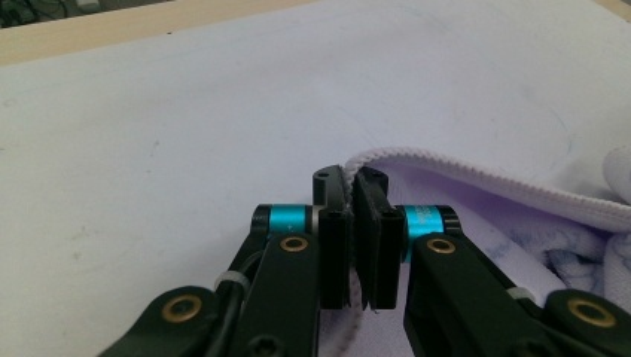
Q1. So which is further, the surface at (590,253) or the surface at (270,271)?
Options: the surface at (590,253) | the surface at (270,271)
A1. the surface at (590,253)

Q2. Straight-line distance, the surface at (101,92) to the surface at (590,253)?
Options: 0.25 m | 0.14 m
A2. 0.25 m

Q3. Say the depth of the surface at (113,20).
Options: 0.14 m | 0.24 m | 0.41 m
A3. 0.24 m

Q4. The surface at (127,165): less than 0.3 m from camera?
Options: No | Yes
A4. Yes

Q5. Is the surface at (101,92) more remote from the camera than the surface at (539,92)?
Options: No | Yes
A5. No

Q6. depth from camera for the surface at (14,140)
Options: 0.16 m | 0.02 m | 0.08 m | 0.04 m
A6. 0.16 m

